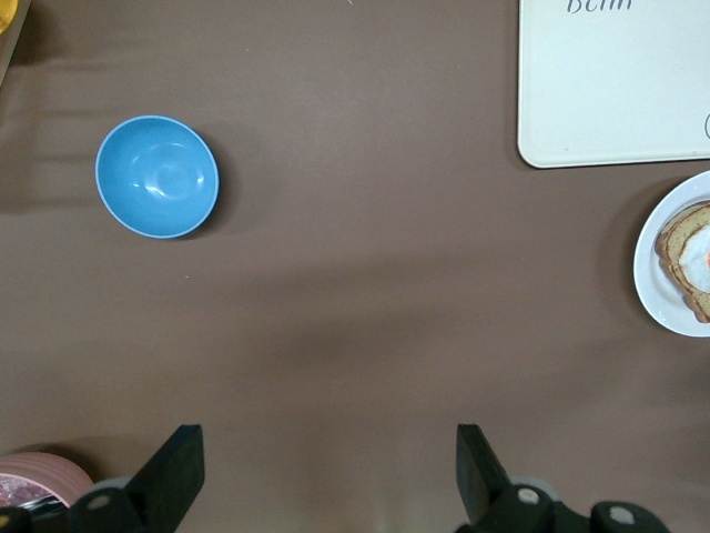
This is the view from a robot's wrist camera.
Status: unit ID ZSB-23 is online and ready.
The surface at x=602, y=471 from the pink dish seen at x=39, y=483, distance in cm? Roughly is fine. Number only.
77
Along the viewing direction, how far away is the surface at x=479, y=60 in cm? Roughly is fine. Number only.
52
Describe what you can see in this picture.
Looking down at a brown surface, I see a blue bowl, a white board-like object with lettering, toast on a white plate, a pink container and two black gripper fingers.
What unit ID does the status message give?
ZSB-23
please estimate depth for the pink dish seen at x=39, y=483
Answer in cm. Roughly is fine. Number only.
52
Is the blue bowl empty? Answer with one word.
Yes
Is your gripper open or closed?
My gripper is open.
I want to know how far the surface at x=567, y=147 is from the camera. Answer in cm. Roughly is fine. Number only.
54
